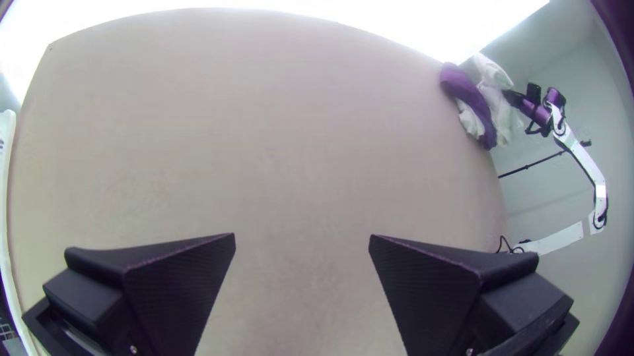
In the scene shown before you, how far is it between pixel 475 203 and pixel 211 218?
22.88 inches

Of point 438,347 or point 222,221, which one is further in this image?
point 222,221

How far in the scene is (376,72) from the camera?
0.41m

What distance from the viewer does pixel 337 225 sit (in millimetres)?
281

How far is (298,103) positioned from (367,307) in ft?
0.98

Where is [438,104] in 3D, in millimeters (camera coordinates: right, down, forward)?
(364, -206, 497)

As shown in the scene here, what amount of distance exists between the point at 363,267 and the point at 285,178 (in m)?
0.15

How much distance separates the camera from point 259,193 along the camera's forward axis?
25.4 cm

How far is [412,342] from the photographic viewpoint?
0.06 m

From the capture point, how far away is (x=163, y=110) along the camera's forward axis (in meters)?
0.23

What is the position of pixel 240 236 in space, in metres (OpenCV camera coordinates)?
(-0.065, 0.057, 0.232)

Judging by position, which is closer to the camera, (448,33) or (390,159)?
(390,159)

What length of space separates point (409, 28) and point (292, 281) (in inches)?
35.68

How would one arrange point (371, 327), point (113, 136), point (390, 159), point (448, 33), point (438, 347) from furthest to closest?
point (448, 33)
point (390, 159)
point (371, 327)
point (113, 136)
point (438, 347)

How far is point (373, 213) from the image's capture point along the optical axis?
0.31 meters

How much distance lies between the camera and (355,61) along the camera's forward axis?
39.6cm

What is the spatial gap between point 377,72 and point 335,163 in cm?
25.6

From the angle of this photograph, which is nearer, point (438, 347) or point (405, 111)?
point (438, 347)

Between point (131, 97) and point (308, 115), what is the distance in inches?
9.71

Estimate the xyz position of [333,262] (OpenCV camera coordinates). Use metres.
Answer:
(0.039, 0.098, 0.264)

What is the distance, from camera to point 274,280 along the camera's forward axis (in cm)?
23.2

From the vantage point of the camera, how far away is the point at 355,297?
263mm

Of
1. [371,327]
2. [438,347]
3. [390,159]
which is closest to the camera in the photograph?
[438,347]
